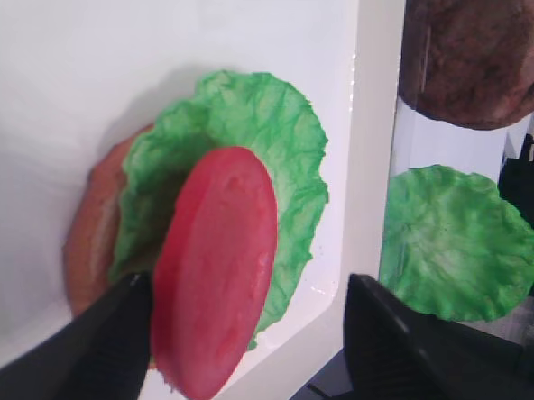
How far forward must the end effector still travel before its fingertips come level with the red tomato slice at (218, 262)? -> About 13 mm
